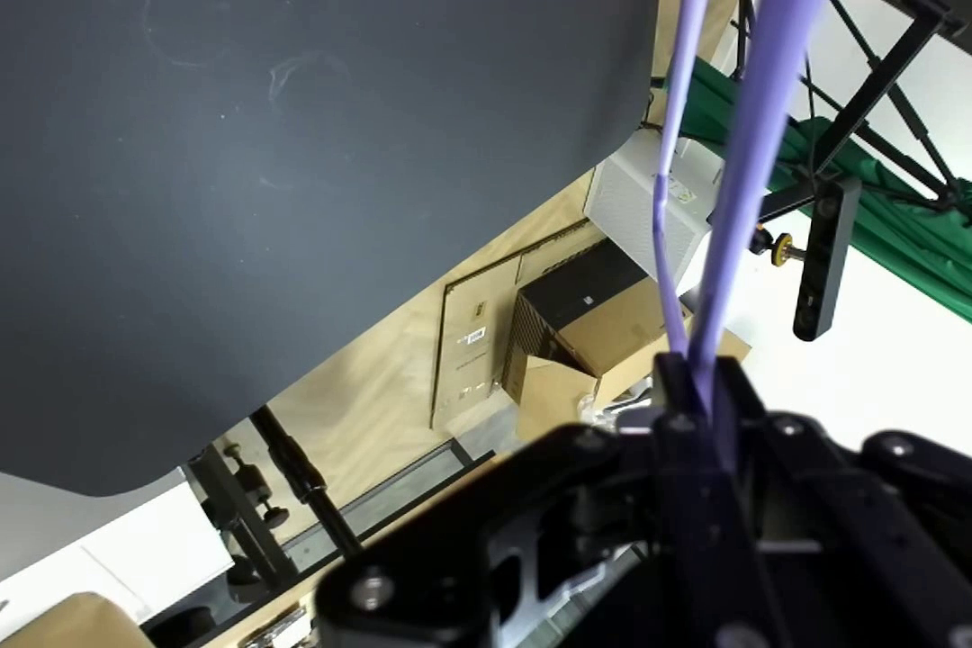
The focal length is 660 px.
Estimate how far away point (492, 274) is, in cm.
232.6
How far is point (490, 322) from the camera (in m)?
2.556
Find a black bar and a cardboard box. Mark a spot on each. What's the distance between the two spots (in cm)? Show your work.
Black bar: pixel (306, 480), depth ≈ 74.8 cm
Cardboard box: pixel (589, 336), depth ≈ 249.3 cm
Difference in the image plane ≈ 37.7 cm
Depth difference = 249.3 - 74.8 = 174.5 cm
Total distance = √(difference in the image plane² + depth difference²) = √(37.7² + 174.5²) = 178.5 cm
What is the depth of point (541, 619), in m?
0.111
